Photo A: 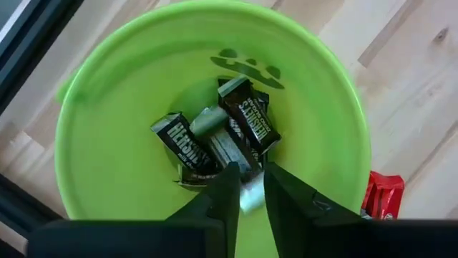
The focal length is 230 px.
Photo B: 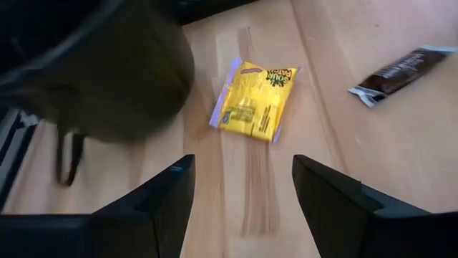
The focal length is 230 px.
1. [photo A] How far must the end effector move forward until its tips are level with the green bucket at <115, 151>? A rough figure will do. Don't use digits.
Thirty-four millimetres.
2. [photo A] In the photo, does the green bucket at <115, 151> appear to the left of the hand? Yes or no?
Yes.
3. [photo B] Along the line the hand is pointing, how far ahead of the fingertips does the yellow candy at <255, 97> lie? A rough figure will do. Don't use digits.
One hundred twenty-one millimetres.
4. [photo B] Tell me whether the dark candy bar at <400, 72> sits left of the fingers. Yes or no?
No.
